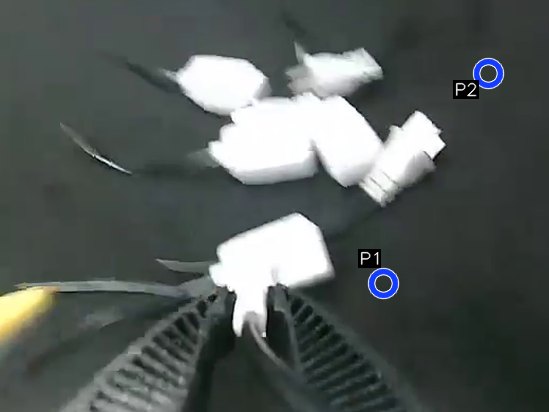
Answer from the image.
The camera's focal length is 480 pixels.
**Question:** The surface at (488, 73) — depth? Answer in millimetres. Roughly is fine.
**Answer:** 281 millimeters.

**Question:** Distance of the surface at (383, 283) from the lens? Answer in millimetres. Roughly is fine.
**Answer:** 238 millimeters.

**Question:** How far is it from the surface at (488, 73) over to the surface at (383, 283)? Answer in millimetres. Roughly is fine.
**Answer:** 141 millimeters.

